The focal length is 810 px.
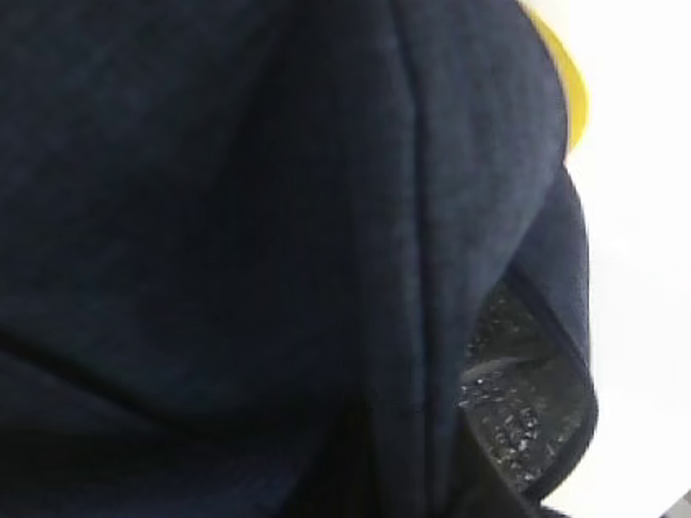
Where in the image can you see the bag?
(153, 183)

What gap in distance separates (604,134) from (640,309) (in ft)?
0.256

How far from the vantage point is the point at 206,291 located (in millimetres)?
134

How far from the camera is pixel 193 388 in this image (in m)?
0.139

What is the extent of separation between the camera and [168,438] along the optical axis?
0.142 m

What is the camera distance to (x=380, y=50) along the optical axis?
11.0cm

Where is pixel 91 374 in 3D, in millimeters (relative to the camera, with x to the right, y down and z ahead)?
(-42, 19, 136)

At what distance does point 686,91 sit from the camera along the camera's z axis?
344mm

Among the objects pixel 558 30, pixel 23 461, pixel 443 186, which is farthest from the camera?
pixel 558 30

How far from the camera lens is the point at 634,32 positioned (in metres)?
0.333

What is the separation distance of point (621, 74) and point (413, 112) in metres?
0.253

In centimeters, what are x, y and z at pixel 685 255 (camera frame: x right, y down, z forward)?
(14.9, -0.1, 35.1)

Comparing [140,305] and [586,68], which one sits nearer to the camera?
[140,305]

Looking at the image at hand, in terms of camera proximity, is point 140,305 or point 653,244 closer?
point 140,305

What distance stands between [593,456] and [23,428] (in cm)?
26.7

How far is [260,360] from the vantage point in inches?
5.41

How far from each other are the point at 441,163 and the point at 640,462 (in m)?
0.288

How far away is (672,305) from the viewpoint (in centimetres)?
35.1
